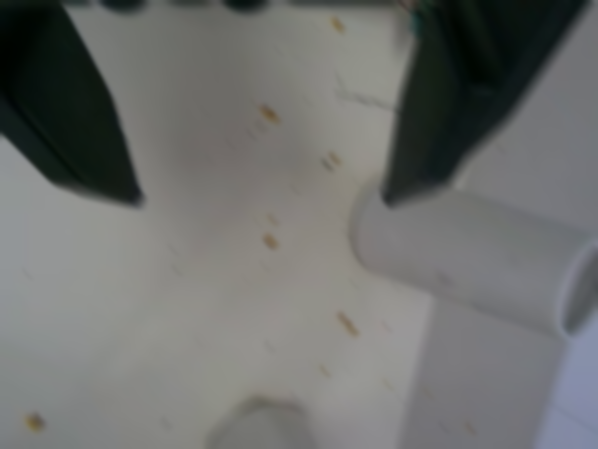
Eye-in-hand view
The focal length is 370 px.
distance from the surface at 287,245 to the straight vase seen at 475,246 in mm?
116 mm.
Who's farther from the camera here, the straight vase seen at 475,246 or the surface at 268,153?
The surface at 268,153.
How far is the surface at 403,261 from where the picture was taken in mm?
234 mm.
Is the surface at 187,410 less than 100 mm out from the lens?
Nope.
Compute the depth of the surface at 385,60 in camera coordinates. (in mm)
258 mm.
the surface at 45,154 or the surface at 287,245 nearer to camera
The surface at 45,154.
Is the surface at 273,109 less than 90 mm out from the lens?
Nope.
